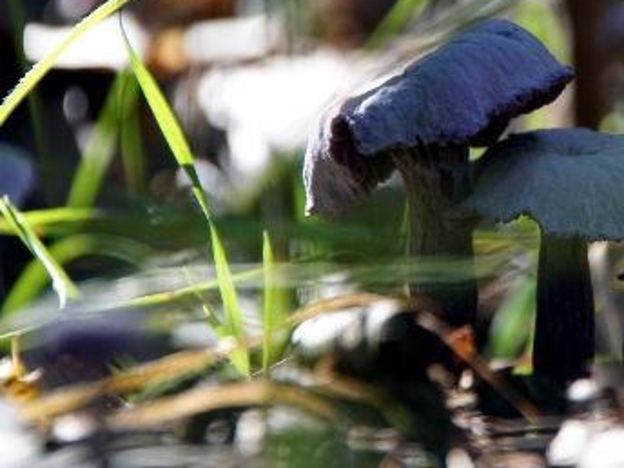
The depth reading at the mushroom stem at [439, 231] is 15.5 inches.
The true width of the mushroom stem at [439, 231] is 0.4 inches.
